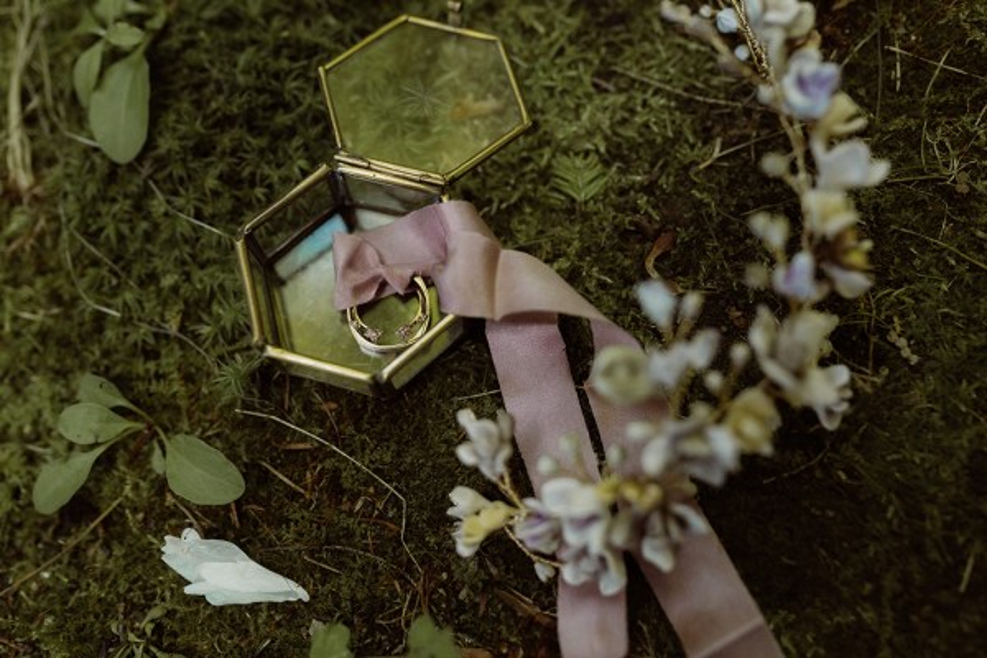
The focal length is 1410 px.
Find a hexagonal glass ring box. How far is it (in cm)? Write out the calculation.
Pixel: (372, 185)
Endpoints: (293, 372), (454, 30)
Apparent size = sqrt((454 - 293)^2 + (372 - 30)^2) = 378 px
Actual size ≈ 10.4 cm
Depth = focal length * actual size / apparent size = 1410 * 10.4 / 378 = 38.8 cm
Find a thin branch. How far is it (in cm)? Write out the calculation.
Pixel: (351, 461)
Endpoints: (237, 410), (421, 569)
Apparent size = sqrt((421 - 237)^2 + (569 - 410)^2) = 243 px
Actual size ≈ 6.3 cm
Depth = focal length * actual size / apparent size = 1410 * 6.3 / 243 = 36.6 cm
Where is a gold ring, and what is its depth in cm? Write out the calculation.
Pixel: (400, 333)
Endpoints: (356, 339), (430, 310)
Apparent size = sqrt((430 - 356)^2 + (339 - 310)^2) = 79 px
Actual size ≈ 2.1 cm
Depth = focal length * actual size / apparent size = 1410 * 2.1 / 79 = 37.5 cm
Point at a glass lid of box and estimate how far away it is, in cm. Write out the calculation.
Pixel: (423, 97)
Endpoints: (326, 94), (522, 102)
Apparent size = sqrt((522 - 326)^2 + (102 - 94)^2) = 196 px
Actual size ≈ 5.5 cm
Depth = focal length * actual size / apparent size = 1410 * 5.5 / 196 = 39.6 cm
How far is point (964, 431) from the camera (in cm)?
33.2
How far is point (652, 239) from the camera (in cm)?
37.6
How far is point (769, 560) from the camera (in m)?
0.336
